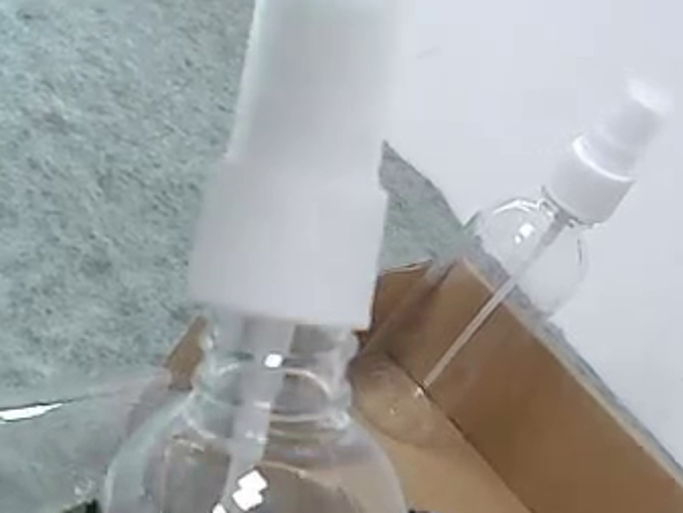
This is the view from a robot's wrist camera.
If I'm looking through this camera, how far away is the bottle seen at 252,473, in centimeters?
11.1cm
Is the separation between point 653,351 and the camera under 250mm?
nope
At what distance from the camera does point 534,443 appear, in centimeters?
36.8cm
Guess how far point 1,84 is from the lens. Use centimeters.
36.5cm
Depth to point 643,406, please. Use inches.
18.6in
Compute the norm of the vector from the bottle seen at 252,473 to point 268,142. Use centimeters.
4.0cm
